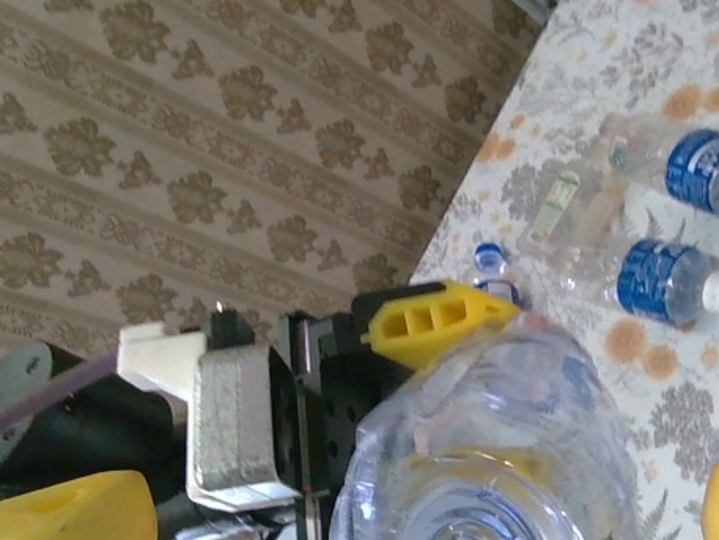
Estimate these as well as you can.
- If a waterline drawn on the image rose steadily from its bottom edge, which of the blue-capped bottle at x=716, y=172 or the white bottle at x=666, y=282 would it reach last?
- The blue-capped bottle
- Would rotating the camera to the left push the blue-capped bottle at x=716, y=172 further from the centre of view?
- Yes
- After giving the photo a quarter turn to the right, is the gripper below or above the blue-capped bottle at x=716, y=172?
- Above
